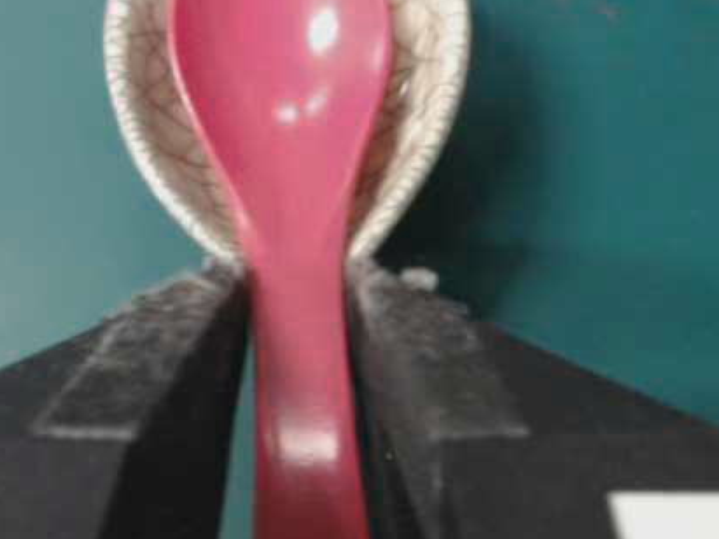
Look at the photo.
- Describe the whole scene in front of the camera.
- A glossy pink spoon lies over a cream-coloured bowl with a dark crackle pattern, its handle pointing toward the bottom of the view. Two dark, worn gripper fingers sit on either side of the handle. The surface underneath is teal, and a white patch shows in the lower right corner.
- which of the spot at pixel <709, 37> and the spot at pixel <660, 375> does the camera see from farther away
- The spot at pixel <709, 37>.
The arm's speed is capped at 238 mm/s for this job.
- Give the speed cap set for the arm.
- 238 mm/s
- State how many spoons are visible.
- One spoon
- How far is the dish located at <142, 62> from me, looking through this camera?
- 7.8 inches.
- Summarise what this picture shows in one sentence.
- A dark two-fingered gripper is positioned around the handle of a shiny pink spoon that lies over a crackle-patterned bowl on a teal surface.
